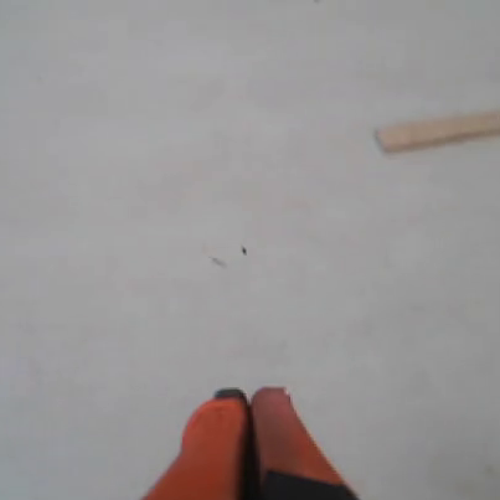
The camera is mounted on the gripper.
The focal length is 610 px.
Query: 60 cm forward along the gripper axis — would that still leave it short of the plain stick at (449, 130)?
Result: no
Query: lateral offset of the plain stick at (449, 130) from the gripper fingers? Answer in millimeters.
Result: right: 141
